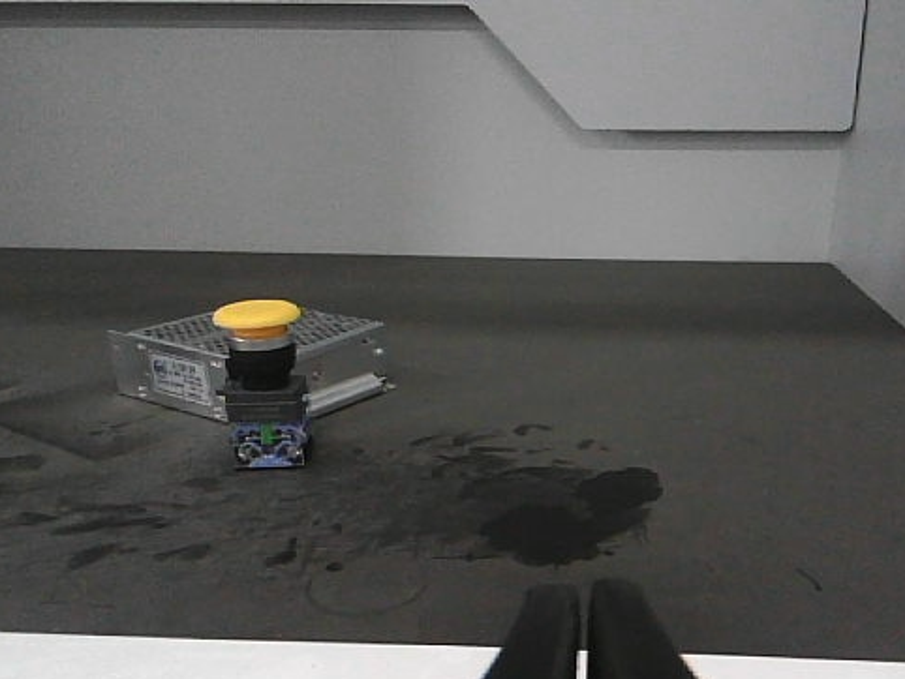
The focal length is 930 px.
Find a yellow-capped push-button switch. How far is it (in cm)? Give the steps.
Position in the image: (254, 319)
Opposite edges: (213, 318), (295, 318)
Size in pixels = 295 - 213 = 82 px
Actual size ≈ 3.6 cm
Depth = focal length × actual size / size in pixels = 930 × 3.6 / 82 = 40.8 cm
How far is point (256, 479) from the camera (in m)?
0.437
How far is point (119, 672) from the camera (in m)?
0.262
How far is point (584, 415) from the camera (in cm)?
52.3
